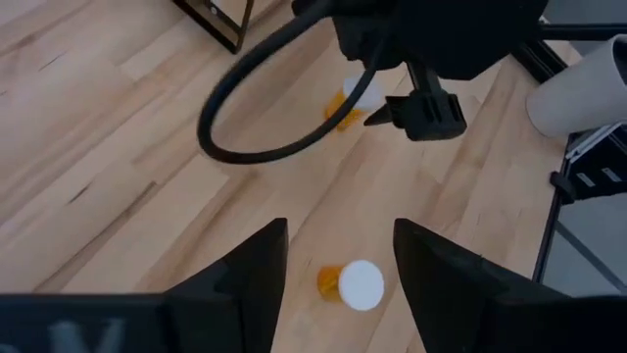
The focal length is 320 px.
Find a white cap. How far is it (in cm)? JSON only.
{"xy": [362, 284], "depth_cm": 29.5}
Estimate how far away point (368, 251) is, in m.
0.38
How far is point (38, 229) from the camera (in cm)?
26.6
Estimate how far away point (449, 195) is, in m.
0.45
